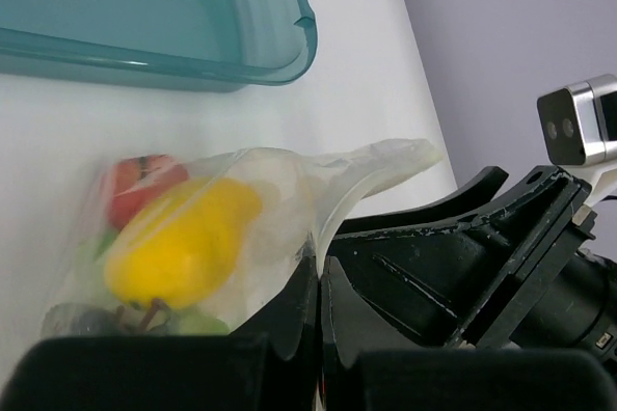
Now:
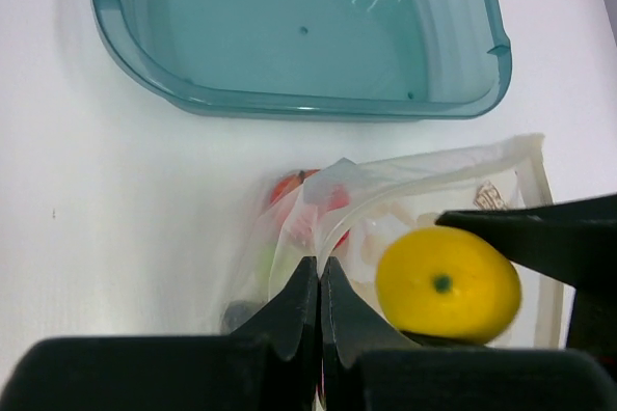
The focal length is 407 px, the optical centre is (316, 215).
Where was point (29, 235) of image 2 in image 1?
out of view
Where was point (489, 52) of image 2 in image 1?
[296, 23]
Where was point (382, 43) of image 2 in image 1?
[191, 7]
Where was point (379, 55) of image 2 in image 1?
[187, 19]
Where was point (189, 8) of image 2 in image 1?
out of view
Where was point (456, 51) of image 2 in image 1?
[268, 21]
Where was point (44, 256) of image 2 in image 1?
out of view
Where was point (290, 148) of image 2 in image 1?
[75, 112]
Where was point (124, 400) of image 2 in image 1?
on the gripper
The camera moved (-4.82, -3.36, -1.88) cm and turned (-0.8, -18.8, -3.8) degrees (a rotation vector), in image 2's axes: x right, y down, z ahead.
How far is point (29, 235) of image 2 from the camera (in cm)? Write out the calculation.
Match in image 1: out of view, so can't triangulate
Depth by eye ≈ 29.1 cm
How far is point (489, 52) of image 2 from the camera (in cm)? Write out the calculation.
Match in image 1: (296, 23)
Lens distortion: small
Corrected for the turn = (296, 23) rotated by (0.8, 18.8, 3.8) degrees = (447, 11)
Parallax in x = 447 − 489 = -42 px
Pixels from centre = 447 − 316 = 131 px
Depth = (focal length × move right − pixels from centre × move ahead) / parallax = (407 × (-4.82) − 131 × (-1.88)) / (-42) = (-1961.74 − (-246.28)) / (-42) = -1715.46 / (-42) = 40.8 cm
